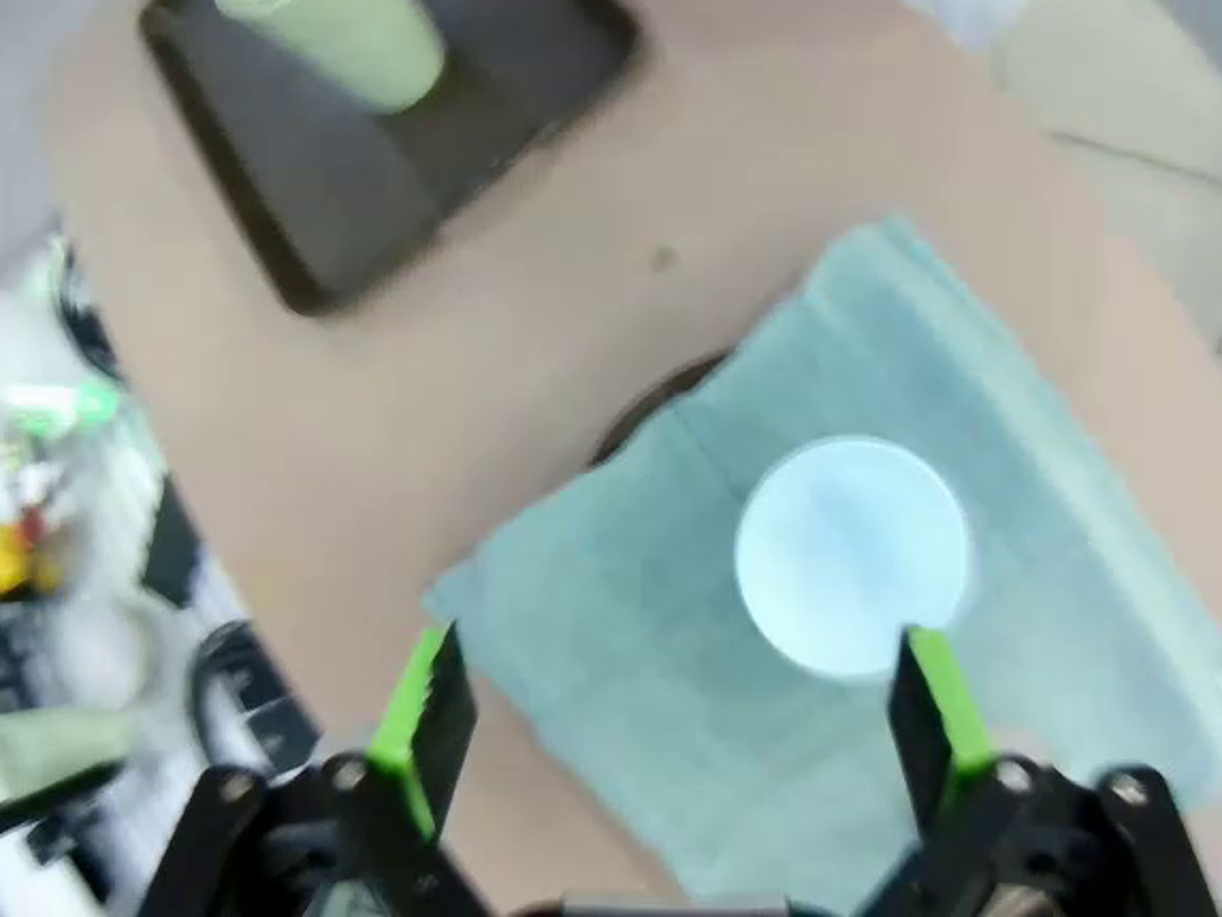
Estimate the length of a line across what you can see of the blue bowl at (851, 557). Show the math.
Actual span ~ 11.5 cm
Edge pixels: (758, 630), (942, 478)
Span in pixels = sqrt((942 - 758)**2 + (630 - 478)**2) = 239 px
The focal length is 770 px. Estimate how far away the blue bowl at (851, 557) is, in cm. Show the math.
Distance from the camera = focal length * actual span / span in pixels = 770 * 11.5 / 239 = 37.1 cm
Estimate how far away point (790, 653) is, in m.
0.360
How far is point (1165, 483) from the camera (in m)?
0.399
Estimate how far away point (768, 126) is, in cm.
43.5
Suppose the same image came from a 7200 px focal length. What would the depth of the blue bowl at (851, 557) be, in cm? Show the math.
Distance from the camera = focal length * actual span / span in pixels = 7200 * 11.5 / 239 = 346.4 cm
